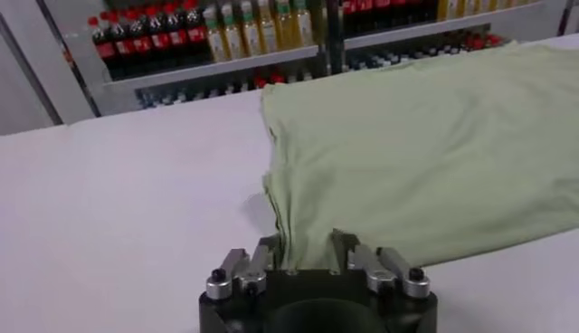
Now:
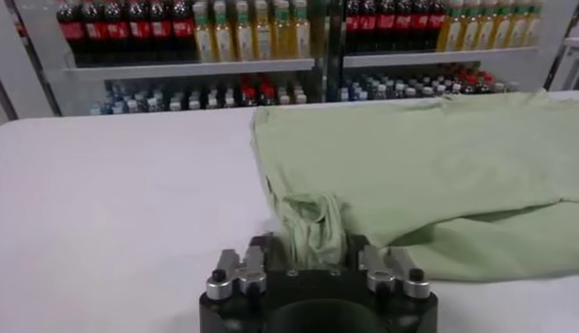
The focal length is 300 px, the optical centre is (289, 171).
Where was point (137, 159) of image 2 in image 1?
[168, 136]
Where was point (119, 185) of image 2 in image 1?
[157, 153]
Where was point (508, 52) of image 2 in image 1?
[514, 11]
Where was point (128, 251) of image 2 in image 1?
[166, 188]
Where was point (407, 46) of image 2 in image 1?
[407, 20]
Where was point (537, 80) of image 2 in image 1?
[549, 34]
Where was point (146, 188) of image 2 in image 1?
[175, 153]
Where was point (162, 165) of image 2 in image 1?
[185, 138]
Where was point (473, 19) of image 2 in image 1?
out of view
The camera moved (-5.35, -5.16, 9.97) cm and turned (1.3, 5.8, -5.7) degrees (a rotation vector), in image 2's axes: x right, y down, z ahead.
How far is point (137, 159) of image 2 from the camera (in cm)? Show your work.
In image 1: (168, 136)
Lens distortion: small
Corrected for the turn = (168, 136) rotated by (-1.3, -5.8, 5.7) degrees = (136, 127)
Shift in y = 127 − 159 = -32 px
Pixels from centre = 127 − 171 = -44 px
Depth = (focal length × move down − pixels from centre × move ahead) ÷ shift = (300 × (-5.16) − (-44) × 9.97) ÷ (-32) = (-1548 − (-438.68)) ÷ (-32) = -1109.32 ÷ (-32) = 34.7 cm
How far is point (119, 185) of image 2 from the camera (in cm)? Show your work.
In image 1: (157, 153)
Lens distortion: small
Corrected for the turn = (157, 153) rotated by (-1.3, -5.8, 5.7) degrees = (122, 144)
Shift in y = 144 − 185 = -41 px
Pixels from centre = 144 − 171 = -27 px
Depth = (focal length × move down − pixels from centre × move ahead) ÷ shift = (300 × (-5.16) − (-27) × 9.97) ÷ (-41) = (-1548 − (-269.19)) ÷ (-41) = -1278.81 ÷ (-41) = 31.2 cm
